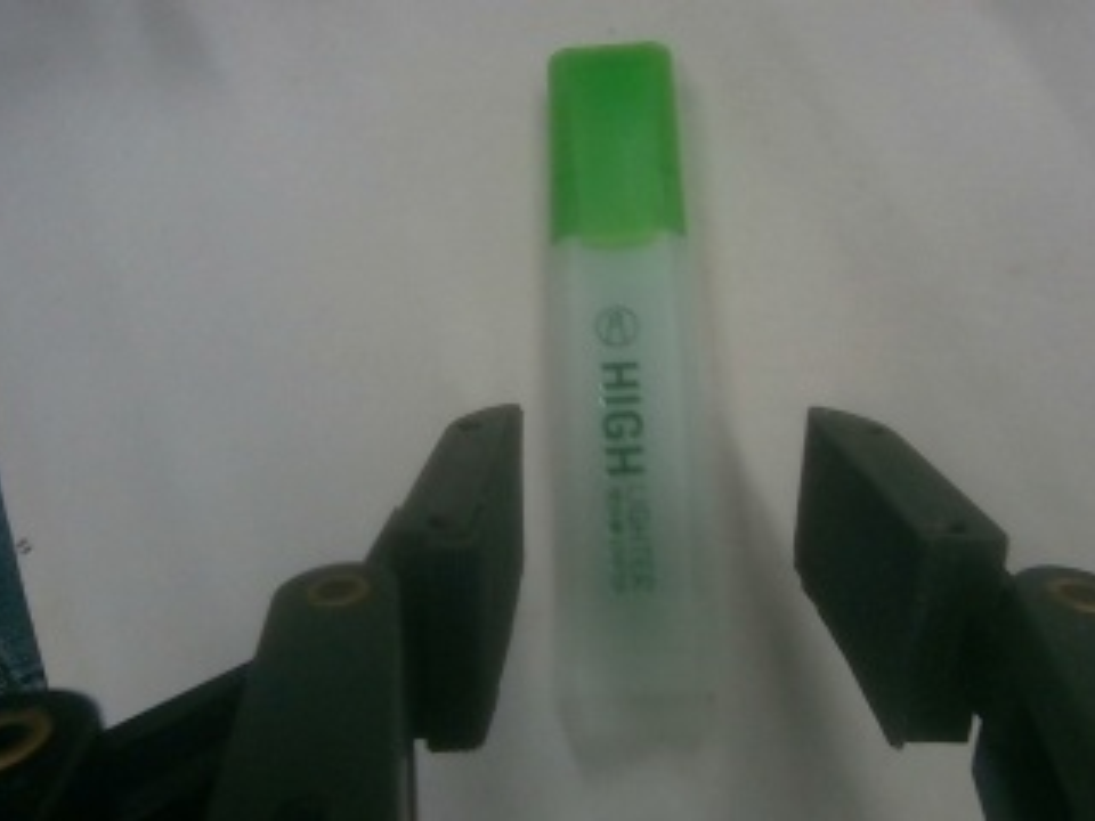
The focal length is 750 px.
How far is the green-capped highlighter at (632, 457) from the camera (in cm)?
13.8
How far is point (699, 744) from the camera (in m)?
0.13
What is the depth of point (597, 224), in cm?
13.6
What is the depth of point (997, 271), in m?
0.14
